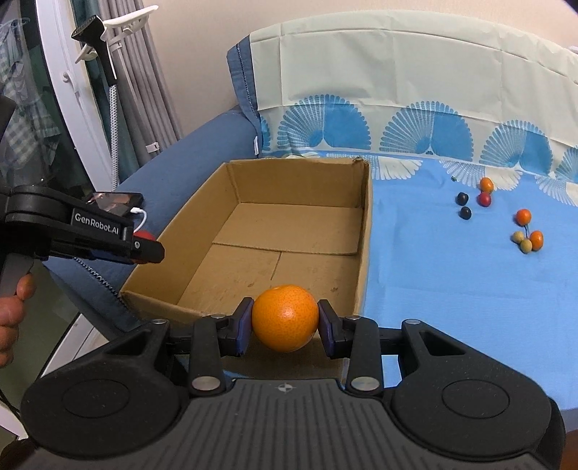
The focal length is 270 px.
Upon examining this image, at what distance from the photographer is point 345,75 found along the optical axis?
0.602 meters

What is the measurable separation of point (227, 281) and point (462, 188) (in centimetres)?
55.1

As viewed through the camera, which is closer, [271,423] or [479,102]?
[271,423]

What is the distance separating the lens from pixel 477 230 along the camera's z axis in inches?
17.06

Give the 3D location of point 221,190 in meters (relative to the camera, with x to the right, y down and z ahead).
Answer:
(-0.127, -0.100, 0.509)

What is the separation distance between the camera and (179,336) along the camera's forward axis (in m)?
0.088

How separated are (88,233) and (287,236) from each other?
0.375m

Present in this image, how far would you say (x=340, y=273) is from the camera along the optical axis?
0.393 meters

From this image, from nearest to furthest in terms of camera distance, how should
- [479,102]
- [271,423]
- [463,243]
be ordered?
[271,423], [463,243], [479,102]

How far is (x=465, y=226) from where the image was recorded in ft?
1.466

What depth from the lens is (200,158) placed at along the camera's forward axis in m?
0.547

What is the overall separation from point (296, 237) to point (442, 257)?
0.261 meters

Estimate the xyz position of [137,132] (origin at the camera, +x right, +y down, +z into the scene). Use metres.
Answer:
(-0.526, -0.385, 0.792)

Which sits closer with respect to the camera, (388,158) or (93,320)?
(93,320)

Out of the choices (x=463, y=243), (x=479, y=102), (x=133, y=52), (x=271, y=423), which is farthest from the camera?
(x=133, y=52)

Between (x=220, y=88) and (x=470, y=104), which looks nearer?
(x=470, y=104)

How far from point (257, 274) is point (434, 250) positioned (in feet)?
1.005

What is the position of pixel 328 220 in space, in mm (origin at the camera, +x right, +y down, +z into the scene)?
(76, -39, 490)

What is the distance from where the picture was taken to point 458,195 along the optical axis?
1.621ft

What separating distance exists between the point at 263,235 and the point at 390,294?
0.242m

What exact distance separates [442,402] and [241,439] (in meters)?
0.043

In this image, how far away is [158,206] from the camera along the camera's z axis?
42.1cm

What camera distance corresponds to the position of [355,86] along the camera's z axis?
610mm
